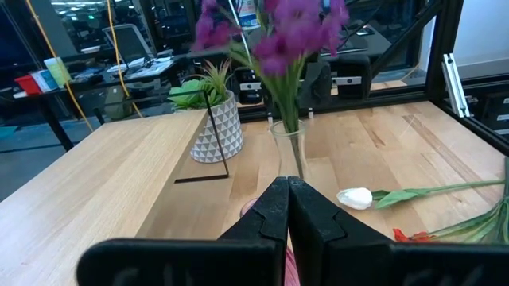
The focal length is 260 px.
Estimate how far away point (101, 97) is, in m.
1.958
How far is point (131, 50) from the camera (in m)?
2.402
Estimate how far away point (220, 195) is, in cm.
47.2
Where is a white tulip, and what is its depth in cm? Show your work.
Position in the image: (355, 198)
Endpoints: (338, 198), (372, 198)
Size in pixels = 372 - 338 = 34 px
Real size ≈ 4.7 cm
Distance = focal length * real size / size in pixels = 260 * 4.7 / 34 = 35.9 cm
